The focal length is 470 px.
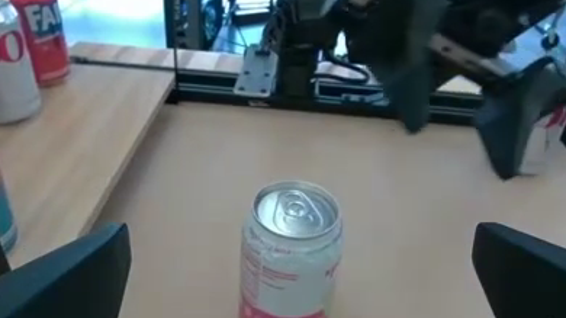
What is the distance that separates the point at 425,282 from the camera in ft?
1.37

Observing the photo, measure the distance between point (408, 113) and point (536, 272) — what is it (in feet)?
0.69

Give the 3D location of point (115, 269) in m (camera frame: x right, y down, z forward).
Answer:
(-0.035, 0.023, 0.097)

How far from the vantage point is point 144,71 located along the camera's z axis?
0.62 m

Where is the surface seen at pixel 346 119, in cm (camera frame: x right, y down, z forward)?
(8.5, -5.4, 65.0)

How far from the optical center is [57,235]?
0.36m

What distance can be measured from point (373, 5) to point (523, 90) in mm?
120

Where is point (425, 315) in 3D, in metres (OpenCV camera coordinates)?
(0.117, 0.129, 0.389)

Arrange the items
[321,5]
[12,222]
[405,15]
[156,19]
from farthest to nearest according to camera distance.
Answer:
[156,19] > [321,5] > [12,222] > [405,15]

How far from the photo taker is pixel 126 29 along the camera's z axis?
2.96 m

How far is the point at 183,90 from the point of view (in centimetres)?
65.3

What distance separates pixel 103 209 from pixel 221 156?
0.15m

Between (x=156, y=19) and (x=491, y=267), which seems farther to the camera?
(x=156, y=19)

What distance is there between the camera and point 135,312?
36.9 centimetres

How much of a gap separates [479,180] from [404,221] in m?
0.13

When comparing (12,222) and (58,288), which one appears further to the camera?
(12,222)

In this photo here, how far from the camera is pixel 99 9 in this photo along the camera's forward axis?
3241 mm

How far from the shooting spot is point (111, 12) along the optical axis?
323.0 centimetres

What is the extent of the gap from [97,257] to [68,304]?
12 mm

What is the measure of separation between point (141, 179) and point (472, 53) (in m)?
0.35

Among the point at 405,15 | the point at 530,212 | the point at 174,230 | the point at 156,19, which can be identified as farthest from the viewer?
the point at 156,19

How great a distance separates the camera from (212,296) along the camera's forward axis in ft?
1.27

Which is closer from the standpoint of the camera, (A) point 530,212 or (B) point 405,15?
(B) point 405,15
